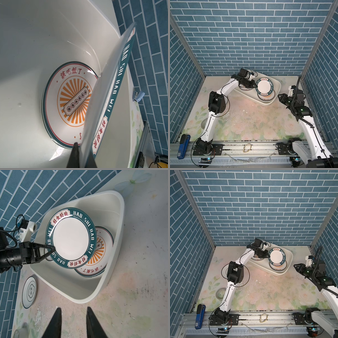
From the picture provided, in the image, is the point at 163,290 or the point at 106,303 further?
the point at 106,303

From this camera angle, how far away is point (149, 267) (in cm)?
26.9

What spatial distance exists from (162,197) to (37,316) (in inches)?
26.43

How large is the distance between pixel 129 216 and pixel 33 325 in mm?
645

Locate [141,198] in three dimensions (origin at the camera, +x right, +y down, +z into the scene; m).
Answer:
(0.180, -0.166, 0.337)

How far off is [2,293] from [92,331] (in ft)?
2.923

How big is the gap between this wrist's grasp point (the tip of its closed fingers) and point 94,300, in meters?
0.253

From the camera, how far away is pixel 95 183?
461 mm

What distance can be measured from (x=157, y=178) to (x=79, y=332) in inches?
17.11

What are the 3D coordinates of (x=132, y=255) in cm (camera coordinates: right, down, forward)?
(14.0, 0.4, 30.0)

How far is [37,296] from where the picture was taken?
0.510 metres

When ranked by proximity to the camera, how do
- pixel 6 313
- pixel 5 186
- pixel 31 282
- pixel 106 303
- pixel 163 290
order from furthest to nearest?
pixel 6 313 → pixel 31 282 → pixel 5 186 → pixel 106 303 → pixel 163 290

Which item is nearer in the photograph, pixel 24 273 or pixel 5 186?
pixel 5 186

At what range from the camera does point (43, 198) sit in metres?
0.469

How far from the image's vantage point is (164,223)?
281 mm

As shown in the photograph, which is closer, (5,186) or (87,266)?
(87,266)

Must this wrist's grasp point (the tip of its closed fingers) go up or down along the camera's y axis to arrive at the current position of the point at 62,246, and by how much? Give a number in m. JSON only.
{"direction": "up", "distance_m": 0.077}

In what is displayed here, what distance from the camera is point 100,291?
23.7 cm

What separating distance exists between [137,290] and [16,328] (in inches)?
29.63

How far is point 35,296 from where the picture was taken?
1.640ft

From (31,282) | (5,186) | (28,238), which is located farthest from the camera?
(31,282)

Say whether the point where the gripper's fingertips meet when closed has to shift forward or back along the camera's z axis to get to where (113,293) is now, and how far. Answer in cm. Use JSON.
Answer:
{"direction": "forward", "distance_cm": 20.6}

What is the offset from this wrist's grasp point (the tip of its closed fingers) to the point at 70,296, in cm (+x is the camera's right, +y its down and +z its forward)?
(-2.6, 6.3, 17.7)

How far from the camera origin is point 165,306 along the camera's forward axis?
0.757 feet

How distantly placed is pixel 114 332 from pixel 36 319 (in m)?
0.411

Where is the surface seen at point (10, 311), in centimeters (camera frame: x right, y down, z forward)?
(-56.8, 41.8, 64.8)

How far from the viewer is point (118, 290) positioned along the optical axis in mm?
292
